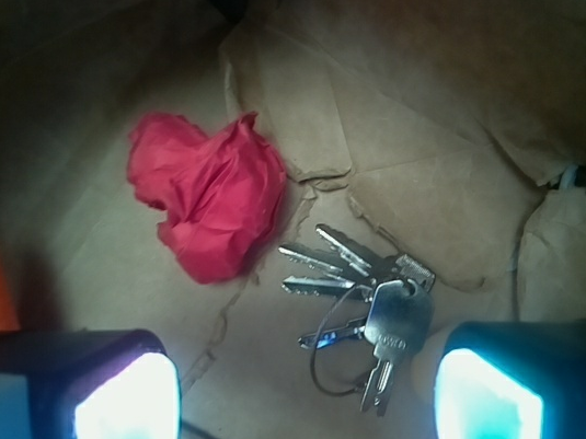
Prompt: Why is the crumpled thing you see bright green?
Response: It isn't green; the crumpled thing is red.

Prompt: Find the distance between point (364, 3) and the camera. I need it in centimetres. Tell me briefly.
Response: Estimated at 14.2 centimetres.

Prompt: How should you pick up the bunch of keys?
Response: Grip the key heads or the ring firmly, then lift slowly.

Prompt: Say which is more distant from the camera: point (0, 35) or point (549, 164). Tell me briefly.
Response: Point (549, 164).

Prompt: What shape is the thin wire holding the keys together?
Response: It is a round loop.

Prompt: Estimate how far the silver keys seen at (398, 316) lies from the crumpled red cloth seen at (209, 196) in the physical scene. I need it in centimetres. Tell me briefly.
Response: Around 8.3 centimetres, point to point.

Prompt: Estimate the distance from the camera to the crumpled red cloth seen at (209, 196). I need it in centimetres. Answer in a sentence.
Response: The depth is 10.4 centimetres.

